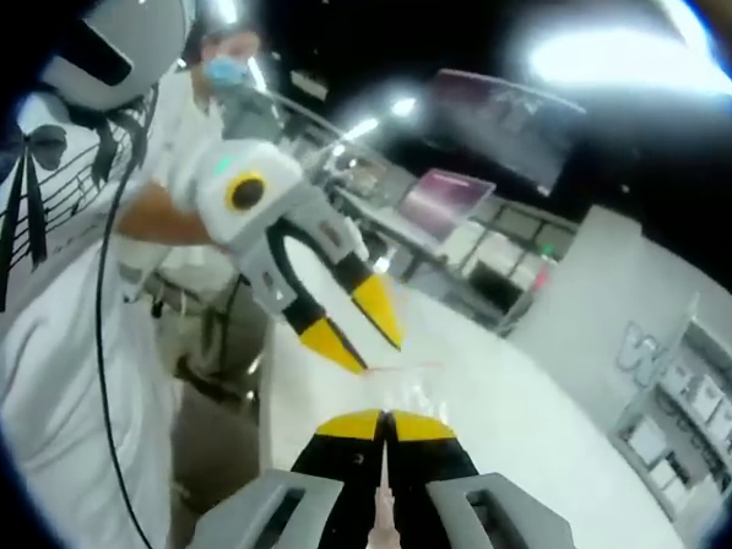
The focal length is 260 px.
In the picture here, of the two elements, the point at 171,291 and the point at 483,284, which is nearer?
the point at 171,291

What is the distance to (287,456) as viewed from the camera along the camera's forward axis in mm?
116

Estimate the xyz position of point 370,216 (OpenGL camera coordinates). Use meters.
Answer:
(0.011, 0.132, -0.580)

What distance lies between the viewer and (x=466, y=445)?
0.205 meters

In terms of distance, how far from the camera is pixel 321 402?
0.173m

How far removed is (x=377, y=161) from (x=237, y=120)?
262.6 centimetres

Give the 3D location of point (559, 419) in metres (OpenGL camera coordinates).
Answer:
(0.497, -0.368, -0.451)

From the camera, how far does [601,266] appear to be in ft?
6.356

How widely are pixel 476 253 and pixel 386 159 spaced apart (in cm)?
230.4

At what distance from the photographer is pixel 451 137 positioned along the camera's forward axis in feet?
2.364

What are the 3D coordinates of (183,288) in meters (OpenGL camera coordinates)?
(-0.463, -0.028, -0.540)

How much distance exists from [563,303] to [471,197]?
2427 millimetres

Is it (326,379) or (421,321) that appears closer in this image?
(326,379)

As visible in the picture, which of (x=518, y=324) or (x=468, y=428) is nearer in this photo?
(x=468, y=428)

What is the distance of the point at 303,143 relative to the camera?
4.075m

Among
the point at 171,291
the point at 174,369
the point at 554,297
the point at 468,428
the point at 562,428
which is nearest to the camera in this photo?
the point at 468,428

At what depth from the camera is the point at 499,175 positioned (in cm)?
63.0

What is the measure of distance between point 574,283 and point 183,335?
10.471 ft

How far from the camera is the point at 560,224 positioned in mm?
3057

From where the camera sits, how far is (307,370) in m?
0.195

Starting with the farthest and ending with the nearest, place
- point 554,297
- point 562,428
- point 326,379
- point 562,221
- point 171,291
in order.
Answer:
point 562,221 > point 554,297 > point 171,291 > point 562,428 > point 326,379

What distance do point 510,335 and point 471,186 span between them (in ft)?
8.069

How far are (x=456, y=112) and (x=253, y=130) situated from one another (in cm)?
414.3
